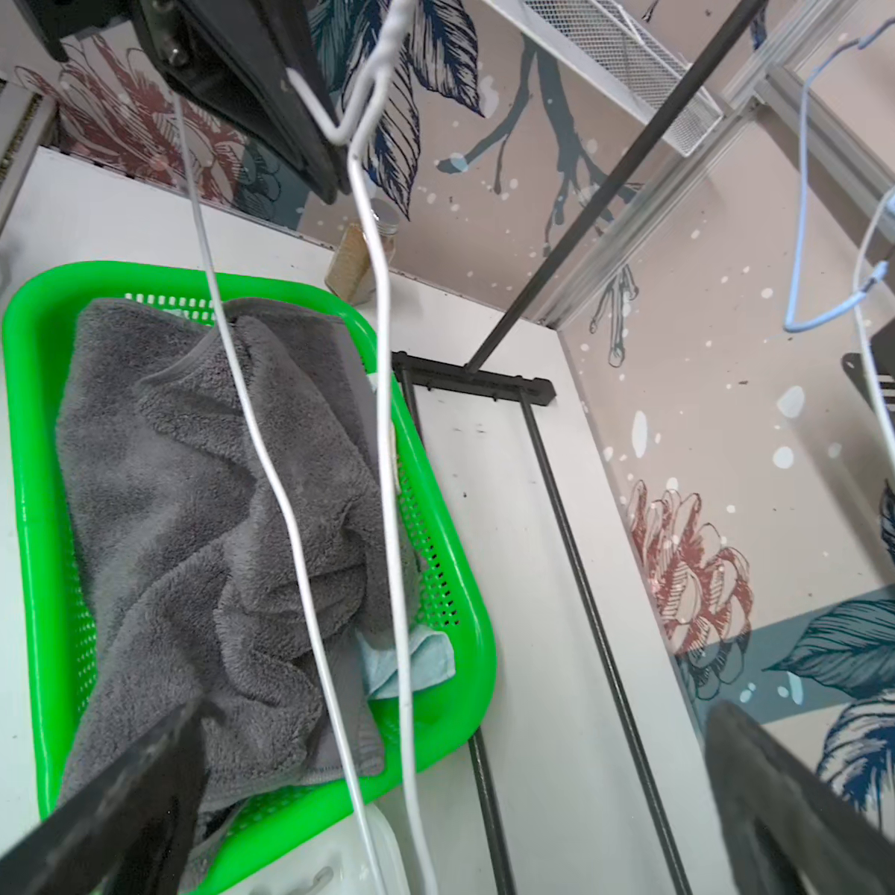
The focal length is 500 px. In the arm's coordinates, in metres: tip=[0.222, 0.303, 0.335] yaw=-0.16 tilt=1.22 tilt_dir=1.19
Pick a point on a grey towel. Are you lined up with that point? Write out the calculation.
Grey towel: at (184, 548)
Where the gripper would land if lowered vertically: (219, 822)
Error right in the picture ≈ -0.056 m
Error up in the picture ≈ 0.123 m
Picture right, in the arm's axes = (cos(yaw), sin(yaw)) = (cos(-0.16), sin(-0.16)) = (0.987, -0.159)
Picture up, in the arm's axes = (-sin(yaw), cos(yaw)) = (0.159, 0.987)
Move = error right · picture right + error up · picture up = -0.056 · (0.987, -0.159) + 0.123 · (0.159, 0.987) = (-0.036, 0.130) m
Target = tip + move = (0.222, 0.303) + (-0.036, 0.130) = (0.186, 0.433) m
Distance to move = √((-0.036)² + 0.130²) = 0.135 m
Lined up (within 0.02 m)? 0.135 ≥ 0.02, so no
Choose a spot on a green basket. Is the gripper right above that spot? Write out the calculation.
Green basket: at (283, 815)
Where the gripper would land if lowered vertically: (219, 822)
Error right in the picture ≈ 0.033 m
Error up in the picture ≈ 0.004 m
Picture right, in the arm's axes = (cos(yaw), sin(yaw)) = (cos(-0.16), sin(-0.16)) = (0.987, -0.159)
Picture up, in the arm's axes = (-sin(yaw), cos(yaw)) = (0.159, 0.987)
Move = error right · picture right + error up · picture up = 0.033 · (0.987, -0.159) + 0.004 · (0.159, 0.987) = (0.033, -0.001) m
Target = tip + move = (0.222, 0.303) + (0.033, -0.001) = (0.255, 0.302) m
Distance to move = √(0.033² + (-0.001)²) = 0.033 m
Lined up (within 0.02 m)? 0.033 ≥ 0.02, so no
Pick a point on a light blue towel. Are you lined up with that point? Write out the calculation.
Light blue towel: at (432, 654)
Where the gripper would land if lowered vertically: (219, 822)
Error right in the picture ≈ 0.131 m
Error up in the picture ≈ 0.106 m
Picture right, in the arm's axes = (cos(yaw), sin(yaw)) = (cos(-0.16), sin(-0.16)) = (0.987, -0.159)
Picture up, in the arm's axes = (-sin(yaw), cos(yaw)) = (0.159, 0.987)
Move = error right · picture right + error up · picture up = 0.131 · (0.987, -0.159) + 0.106 · (0.159, 0.987) = (0.146, 0.084) m
Target = tip + move = (0.222, 0.303) + (0.146, 0.084) = (0.368, 0.387) m
Distance to move = √(0.146² + 0.084²) = 0.168 m
Lined up (within 0.02 m)? 0.168 ≥ 0.02, so no
